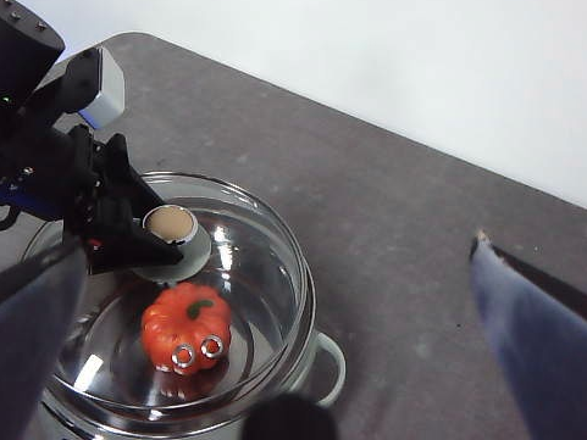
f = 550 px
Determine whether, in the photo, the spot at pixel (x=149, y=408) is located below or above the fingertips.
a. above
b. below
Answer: b. below
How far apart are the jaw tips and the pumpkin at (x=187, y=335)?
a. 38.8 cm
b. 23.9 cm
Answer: a. 38.8 cm
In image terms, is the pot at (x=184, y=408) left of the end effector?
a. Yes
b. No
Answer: a. Yes
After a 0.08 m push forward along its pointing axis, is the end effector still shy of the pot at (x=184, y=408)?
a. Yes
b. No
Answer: a. Yes
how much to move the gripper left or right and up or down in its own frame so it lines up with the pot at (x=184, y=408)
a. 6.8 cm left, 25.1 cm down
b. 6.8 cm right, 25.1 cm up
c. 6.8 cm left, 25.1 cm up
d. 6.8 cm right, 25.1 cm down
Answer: a. 6.8 cm left, 25.1 cm down
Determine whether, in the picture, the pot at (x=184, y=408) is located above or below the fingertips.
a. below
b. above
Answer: a. below
